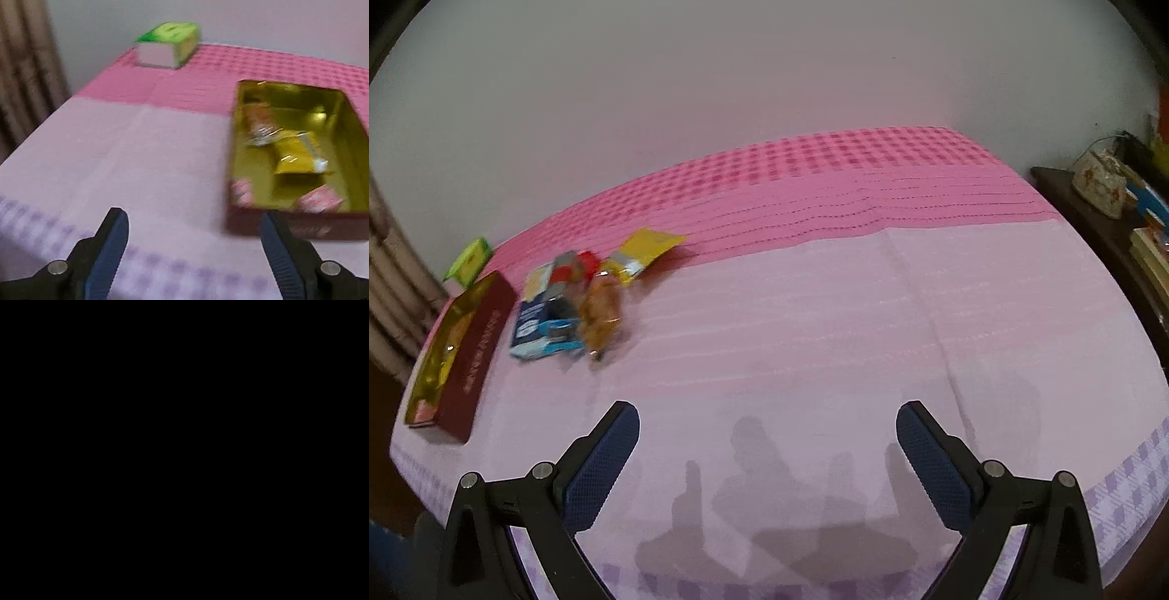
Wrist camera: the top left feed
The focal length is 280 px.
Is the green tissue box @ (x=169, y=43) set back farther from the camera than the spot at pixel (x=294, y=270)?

yes

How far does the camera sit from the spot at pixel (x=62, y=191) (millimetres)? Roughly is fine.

330 mm

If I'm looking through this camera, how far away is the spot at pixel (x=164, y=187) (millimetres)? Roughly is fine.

329 mm

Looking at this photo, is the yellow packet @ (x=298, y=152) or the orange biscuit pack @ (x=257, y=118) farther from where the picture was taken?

the orange biscuit pack

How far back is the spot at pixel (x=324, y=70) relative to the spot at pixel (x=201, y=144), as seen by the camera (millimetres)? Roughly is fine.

157 mm

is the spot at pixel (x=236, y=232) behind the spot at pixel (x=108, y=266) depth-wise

yes

